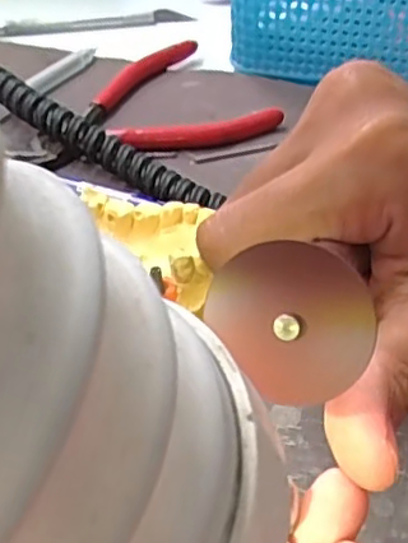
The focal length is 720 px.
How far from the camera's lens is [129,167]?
0.324m

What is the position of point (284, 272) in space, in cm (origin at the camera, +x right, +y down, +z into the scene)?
(1.5, 0.0, 13.1)

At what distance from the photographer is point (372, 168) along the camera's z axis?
0.164 meters

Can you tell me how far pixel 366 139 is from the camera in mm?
164

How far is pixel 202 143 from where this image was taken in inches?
13.71

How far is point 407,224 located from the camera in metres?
0.167

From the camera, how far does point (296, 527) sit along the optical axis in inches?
5.60

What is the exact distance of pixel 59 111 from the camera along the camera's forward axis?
1.103 feet

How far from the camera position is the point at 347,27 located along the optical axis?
0.367 m

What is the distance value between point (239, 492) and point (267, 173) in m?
0.125

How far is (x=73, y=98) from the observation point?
0.407 meters

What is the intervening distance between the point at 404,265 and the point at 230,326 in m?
0.061

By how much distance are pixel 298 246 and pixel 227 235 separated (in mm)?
49

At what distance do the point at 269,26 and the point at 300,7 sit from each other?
0.019 metres

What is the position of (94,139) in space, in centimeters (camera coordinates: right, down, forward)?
(-4.7, -5.8, 33.1)

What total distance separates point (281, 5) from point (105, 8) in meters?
0.192

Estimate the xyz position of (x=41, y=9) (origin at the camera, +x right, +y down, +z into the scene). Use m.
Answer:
(-0.108, -0.177, 0.517)
